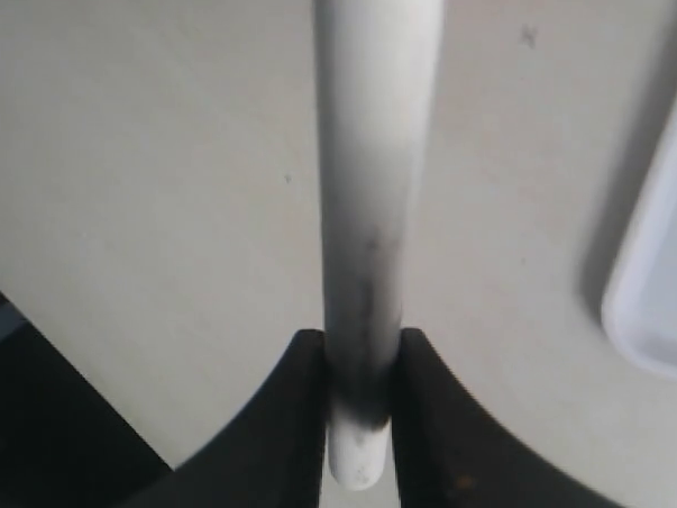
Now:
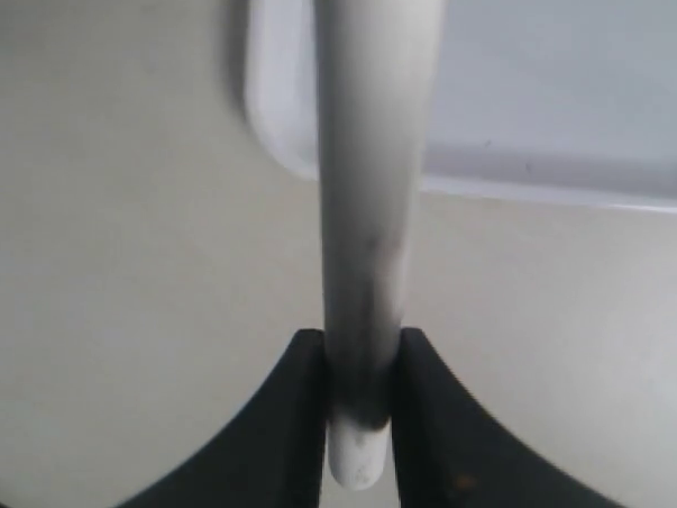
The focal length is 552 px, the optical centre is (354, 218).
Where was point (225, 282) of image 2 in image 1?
[533, 426]
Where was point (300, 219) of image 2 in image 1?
[614, 389]
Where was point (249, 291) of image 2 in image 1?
[552, 438]
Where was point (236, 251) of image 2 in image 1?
[551, 402]
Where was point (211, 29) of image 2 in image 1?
[583, 234]
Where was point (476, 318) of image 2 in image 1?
out of view
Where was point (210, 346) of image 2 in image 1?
hidden
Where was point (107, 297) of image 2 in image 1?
hidden
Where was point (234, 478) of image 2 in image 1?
on the gripper
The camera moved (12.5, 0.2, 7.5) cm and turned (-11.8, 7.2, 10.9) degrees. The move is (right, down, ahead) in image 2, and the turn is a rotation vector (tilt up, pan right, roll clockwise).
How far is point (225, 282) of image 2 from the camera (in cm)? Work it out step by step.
Same point in image 1: (533, 426)
Lens distortion: small
Without the rotation = (533, 426) rotated by (11.8, -7.2, -10.9) degrees = (475, 272)
Shift in x = 475 - 225 = 250 px
Pixels from centre = 475 - 354 = 121 px
Depth = (focal length · move right - pixels from centre · move ahead) / shift = (552 · 12.5 - 121 · 7.5) / 250 = (6900 - 907.5) / 250 = 5992.5 / 250 = 24.0 cm
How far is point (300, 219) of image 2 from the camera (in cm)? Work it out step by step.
Same point in image 1: (614, 389)
Lens distortion: small
Without the rotation = (614, 389) rotated by (11.8, -7.2, -10.9) degrees = (542, 224)
Shift in x = 542 - 300 = 242 px
Pixels from centre = 542 - 354 = 188 px
Depth = (focal length · move right - pixels from centre · move ahead) / shift = (552 · 12.5 - 188 · 7.5) / 242 = (6900 - 1410) / 242 = 5490 / 242 = 22.7 cm
